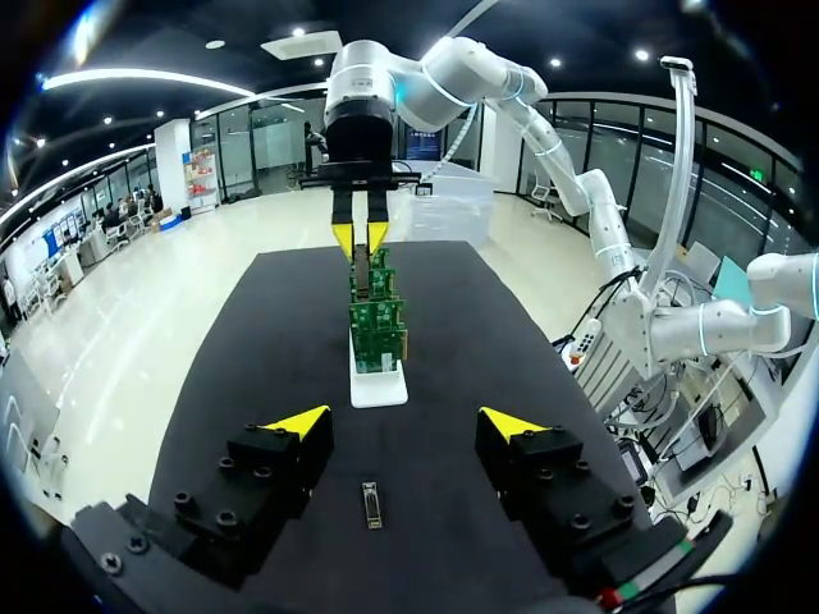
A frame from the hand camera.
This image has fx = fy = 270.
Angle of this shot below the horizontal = 35°
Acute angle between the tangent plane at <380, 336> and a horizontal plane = 89°
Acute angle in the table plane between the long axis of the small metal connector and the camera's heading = 12°
